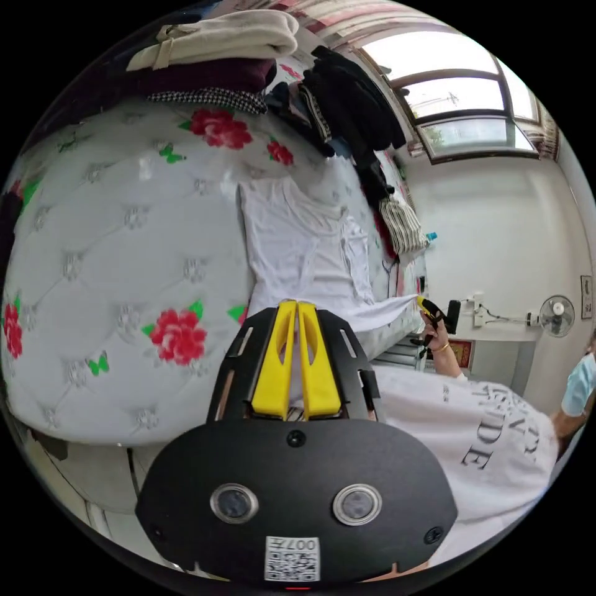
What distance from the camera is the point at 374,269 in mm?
662

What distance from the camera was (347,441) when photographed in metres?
0.045

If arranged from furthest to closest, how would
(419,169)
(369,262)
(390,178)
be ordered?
(419,169)
(390,178)
(369,262)

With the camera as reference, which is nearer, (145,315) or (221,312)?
(145,315)

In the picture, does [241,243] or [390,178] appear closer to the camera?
[241,243]

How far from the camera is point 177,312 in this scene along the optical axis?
0.688 feet

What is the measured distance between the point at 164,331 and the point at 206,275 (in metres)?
0.101

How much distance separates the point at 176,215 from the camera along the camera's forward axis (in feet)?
0.665

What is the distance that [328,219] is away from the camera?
447 mm

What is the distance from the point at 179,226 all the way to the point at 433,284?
2.106 metres

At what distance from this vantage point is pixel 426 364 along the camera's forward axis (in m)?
1.628

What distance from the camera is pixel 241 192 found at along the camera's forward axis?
0.899 feet

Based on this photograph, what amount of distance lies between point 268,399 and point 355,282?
505 millimetres

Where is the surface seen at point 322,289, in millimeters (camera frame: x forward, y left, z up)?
(417, -54, 33)

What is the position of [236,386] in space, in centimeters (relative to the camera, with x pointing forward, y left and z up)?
(6.6, 2.6, -3.5)

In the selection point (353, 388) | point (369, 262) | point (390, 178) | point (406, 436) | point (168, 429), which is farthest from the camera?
point (390, 178)

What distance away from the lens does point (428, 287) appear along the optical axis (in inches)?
62.81

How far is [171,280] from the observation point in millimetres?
205

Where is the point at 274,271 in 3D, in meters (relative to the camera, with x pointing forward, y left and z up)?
(0.320, 0.047, 0.059)

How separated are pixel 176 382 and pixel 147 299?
0.122 m

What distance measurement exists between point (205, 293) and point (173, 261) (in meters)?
0.068

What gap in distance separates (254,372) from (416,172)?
2.562m

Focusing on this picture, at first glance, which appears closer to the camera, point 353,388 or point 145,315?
point 353,388
